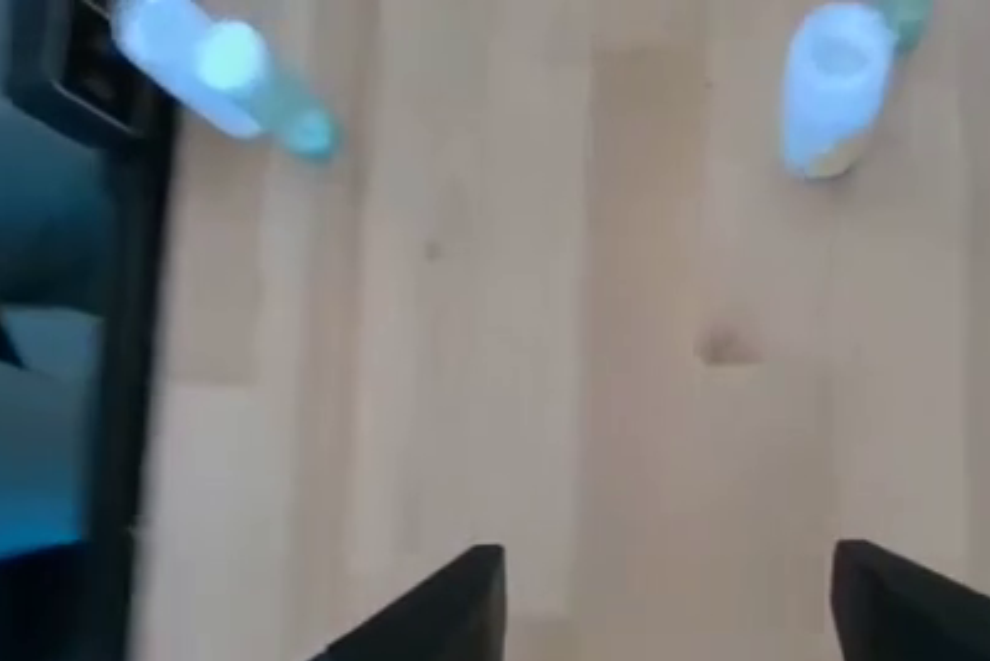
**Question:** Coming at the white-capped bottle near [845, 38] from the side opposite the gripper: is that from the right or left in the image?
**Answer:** right

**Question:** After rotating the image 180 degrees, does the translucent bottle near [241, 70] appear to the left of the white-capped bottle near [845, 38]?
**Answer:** no

